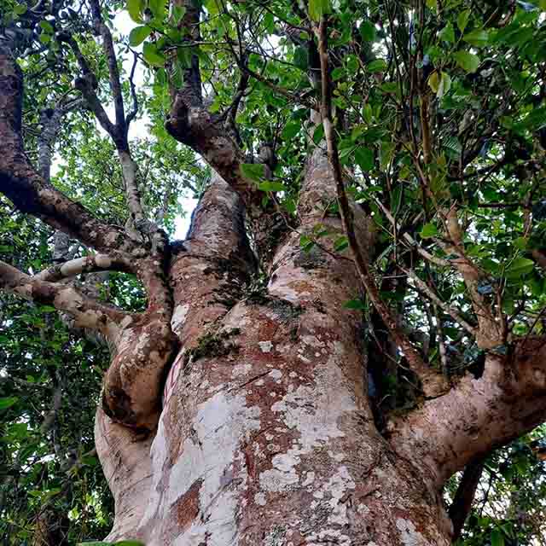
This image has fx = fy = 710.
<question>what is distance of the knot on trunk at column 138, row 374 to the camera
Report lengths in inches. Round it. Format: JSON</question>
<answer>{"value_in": 109}</answer>
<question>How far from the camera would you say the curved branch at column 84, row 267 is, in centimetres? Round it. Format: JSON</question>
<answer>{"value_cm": 356}</answer>
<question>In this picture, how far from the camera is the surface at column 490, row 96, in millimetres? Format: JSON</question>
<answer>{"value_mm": 2993}</answer>
